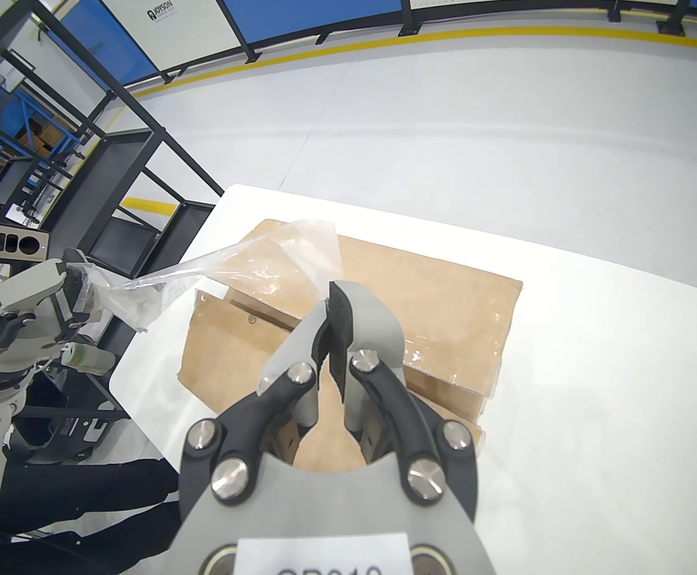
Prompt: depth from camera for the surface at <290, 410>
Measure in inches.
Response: 3.0 inches

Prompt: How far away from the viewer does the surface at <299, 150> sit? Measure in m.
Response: 1.513 metres

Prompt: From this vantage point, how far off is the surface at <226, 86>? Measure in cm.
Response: 215.2 centimetres

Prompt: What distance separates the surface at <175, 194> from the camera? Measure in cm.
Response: 104.5 centimetres

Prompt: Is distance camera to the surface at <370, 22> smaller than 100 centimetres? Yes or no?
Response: no

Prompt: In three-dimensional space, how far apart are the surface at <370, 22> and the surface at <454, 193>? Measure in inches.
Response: 64.1 inches

